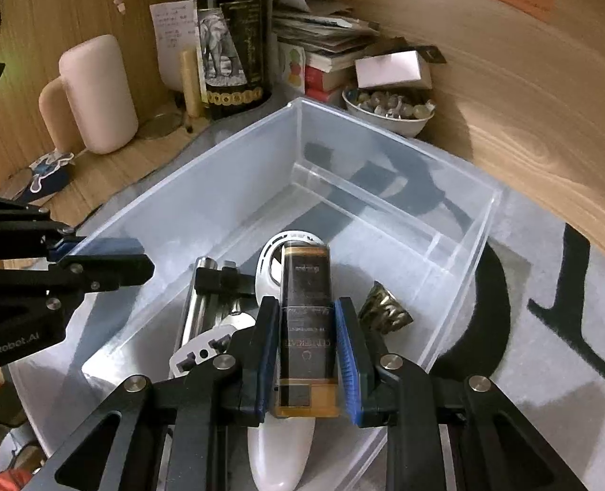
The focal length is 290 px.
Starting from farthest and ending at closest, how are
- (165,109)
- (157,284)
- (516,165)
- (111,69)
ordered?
(165,109) > (516,165) > (111,69) > (157,284)

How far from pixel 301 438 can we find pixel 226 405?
0.079 metres

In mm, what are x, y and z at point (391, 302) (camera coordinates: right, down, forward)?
(49, 31, 153)

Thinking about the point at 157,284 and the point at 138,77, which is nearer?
the point at 157,284

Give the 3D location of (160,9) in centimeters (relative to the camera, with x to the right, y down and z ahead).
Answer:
(-19.3, -31.6, 26.3)

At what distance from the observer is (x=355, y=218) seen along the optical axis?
23.3cm

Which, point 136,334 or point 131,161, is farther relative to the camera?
point 131,161

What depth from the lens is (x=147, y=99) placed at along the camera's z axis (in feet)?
1.192

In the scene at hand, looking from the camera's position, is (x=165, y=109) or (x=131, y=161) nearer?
(x=131, y=161)

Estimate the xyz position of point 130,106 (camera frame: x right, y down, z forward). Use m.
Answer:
(-0.225, -0.179, 0.303)

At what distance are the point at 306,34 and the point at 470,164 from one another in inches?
8.91

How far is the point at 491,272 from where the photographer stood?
0.203m

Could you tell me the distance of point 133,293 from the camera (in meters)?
0.182

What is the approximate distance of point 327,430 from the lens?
0.452 ft

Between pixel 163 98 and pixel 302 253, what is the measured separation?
0.415 meters

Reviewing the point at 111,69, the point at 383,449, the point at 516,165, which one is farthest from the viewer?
the point at 516,165

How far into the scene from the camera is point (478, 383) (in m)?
0.064

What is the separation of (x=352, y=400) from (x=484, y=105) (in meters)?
0.353

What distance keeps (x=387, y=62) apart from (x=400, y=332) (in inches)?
10.26

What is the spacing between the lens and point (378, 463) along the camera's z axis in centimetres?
12.1

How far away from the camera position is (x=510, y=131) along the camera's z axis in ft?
0.874

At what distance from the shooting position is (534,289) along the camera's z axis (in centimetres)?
19.1

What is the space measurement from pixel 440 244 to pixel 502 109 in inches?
8.47
